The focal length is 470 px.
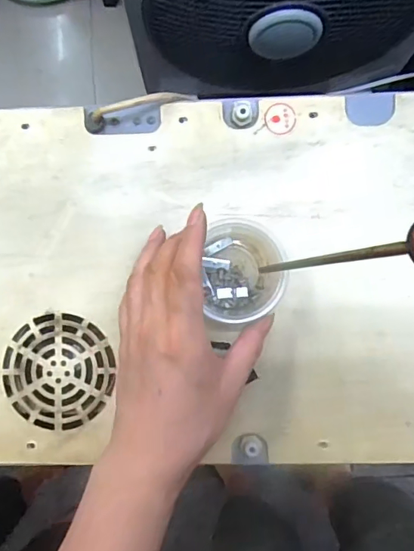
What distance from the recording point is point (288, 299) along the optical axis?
40.4 cm

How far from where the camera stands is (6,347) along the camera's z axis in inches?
15.80

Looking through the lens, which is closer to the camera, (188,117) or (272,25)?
(188,117)

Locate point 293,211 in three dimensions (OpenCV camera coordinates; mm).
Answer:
(72, -54, 397)

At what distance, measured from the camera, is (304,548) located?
816mm

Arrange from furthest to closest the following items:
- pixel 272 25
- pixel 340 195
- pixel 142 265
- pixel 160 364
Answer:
pixel 272 25
pixel 340 195
pixel 142 265
pixel 160 364

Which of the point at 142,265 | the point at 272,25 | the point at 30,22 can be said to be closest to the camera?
the point at 142,265

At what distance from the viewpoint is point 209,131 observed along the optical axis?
398 mm

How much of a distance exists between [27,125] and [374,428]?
0.388m

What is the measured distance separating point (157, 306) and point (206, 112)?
18.0 cm

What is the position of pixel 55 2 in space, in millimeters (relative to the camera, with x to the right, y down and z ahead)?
(-368, -667, 1130)

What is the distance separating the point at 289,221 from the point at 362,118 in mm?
105

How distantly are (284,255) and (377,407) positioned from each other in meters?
0.147

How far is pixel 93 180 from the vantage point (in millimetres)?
398

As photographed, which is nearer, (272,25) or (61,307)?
(61,307)

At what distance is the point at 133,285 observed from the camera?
34.1cm

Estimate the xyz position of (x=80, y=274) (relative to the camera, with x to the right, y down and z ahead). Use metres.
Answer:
(-0.107, -0.001, 0.397)

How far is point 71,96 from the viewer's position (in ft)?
3.797

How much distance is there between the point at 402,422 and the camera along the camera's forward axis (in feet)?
1.287

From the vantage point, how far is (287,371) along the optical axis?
402 mm

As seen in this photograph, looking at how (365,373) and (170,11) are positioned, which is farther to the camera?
(170,11)

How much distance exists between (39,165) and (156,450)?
25.6cm

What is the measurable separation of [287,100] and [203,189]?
10.2 cm
